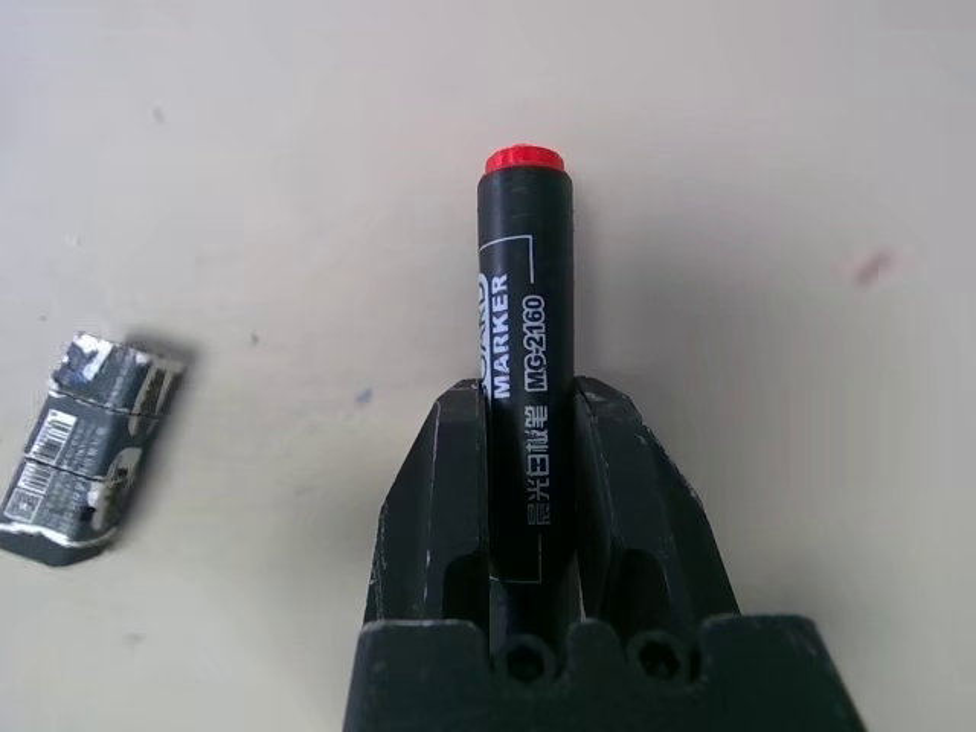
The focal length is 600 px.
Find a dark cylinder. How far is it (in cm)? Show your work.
Position in the image: (526, 186)
Opposite edges: (485, 394), (570, 393)
Apparent size = √((570 - 485)² + (394 - 393)²) = 85 px
Actual size ≈ 1.6 cm
Distance = focal length × actual size / apparent size = 600 × 1.6 / 85 = 11.3 cm
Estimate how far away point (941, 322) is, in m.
0.129
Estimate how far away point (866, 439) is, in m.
0.124
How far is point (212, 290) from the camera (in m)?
0.127
